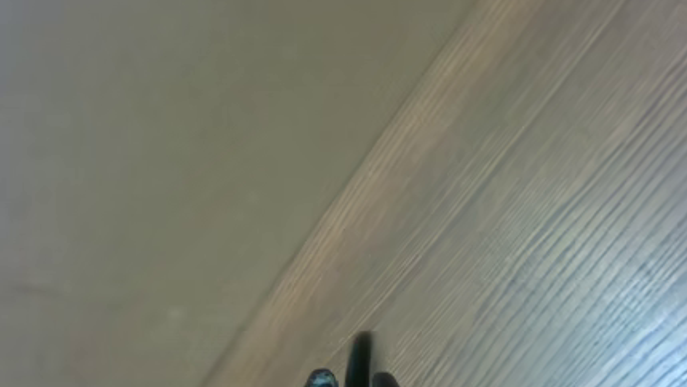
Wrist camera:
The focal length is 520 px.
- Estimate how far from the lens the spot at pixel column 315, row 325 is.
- It's about 25.6 inches away.
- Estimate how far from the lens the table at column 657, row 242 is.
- It's about 16.4 inches away.
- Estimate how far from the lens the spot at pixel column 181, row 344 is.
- It's about 28.0 inches away.
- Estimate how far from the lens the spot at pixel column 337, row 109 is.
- It's about 24.6 inches away.
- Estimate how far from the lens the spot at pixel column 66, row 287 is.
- It's about 22.9 inches away.
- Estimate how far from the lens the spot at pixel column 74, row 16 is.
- It's about 17.6 inches away.
